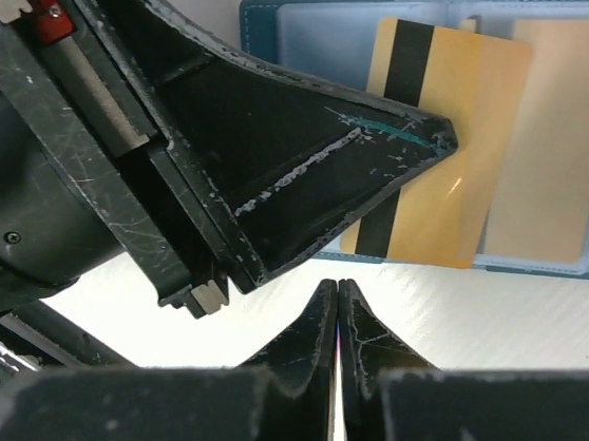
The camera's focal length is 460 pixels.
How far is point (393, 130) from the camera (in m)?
0.145
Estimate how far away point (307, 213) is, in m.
0.142
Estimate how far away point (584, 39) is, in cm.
16.0
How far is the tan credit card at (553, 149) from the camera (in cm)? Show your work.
True span ≈ 8.9 cm
Edges: (538, 259), (571, 20)
Apparent span = √((571 − 538)² + (259 − 20)²) = 241 px
Distance = focal length × true span / apparent span = 460 × 8.9 / 241 = 17.0 cm
